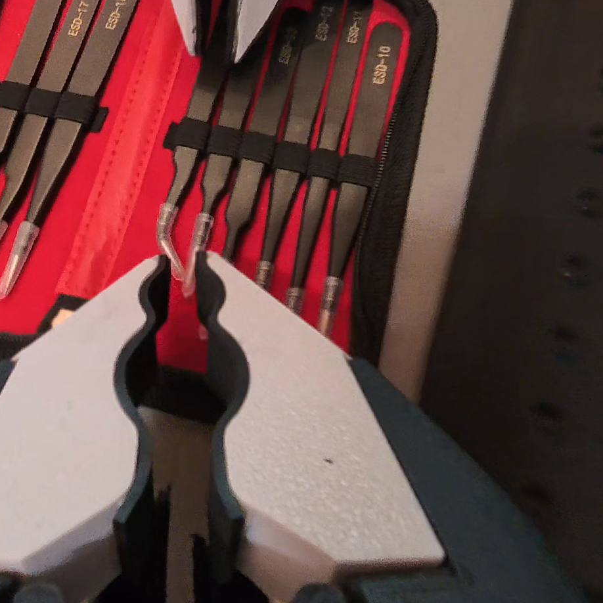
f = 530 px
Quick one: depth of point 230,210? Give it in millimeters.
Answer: 168 millimeters
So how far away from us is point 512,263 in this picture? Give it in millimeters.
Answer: 170 millimeters
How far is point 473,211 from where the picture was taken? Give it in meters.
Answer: 0.184 meters
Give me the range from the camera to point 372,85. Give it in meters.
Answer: 0.192 meters
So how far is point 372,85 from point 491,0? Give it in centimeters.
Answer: 6.5 centimeters
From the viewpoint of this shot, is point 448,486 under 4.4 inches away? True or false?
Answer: true
